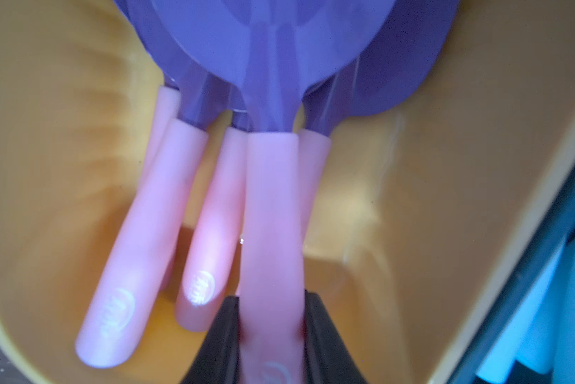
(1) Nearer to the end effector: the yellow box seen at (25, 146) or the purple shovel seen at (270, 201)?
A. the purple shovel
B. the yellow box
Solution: A.
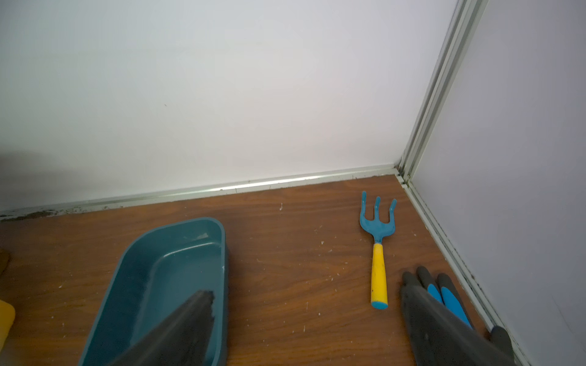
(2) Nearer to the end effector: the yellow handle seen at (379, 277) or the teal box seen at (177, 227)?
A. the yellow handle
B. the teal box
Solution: A.
